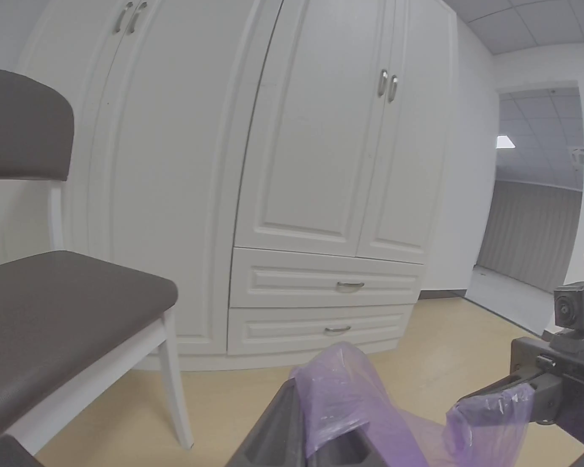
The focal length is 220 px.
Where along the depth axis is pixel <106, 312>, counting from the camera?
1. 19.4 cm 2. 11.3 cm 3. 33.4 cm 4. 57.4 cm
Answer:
1
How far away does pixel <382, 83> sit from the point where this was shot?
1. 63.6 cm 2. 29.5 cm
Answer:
1
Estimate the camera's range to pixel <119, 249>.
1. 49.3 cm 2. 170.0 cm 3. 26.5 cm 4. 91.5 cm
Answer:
1
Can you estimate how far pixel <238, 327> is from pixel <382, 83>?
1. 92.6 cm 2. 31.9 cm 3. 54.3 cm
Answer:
1
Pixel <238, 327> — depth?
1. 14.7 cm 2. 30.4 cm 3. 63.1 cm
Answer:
3
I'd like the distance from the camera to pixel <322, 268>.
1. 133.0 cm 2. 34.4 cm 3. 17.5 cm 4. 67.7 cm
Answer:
4
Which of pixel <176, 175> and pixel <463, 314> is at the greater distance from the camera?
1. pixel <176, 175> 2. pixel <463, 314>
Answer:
2
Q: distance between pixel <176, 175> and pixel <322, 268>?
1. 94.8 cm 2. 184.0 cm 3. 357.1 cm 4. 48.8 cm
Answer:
4
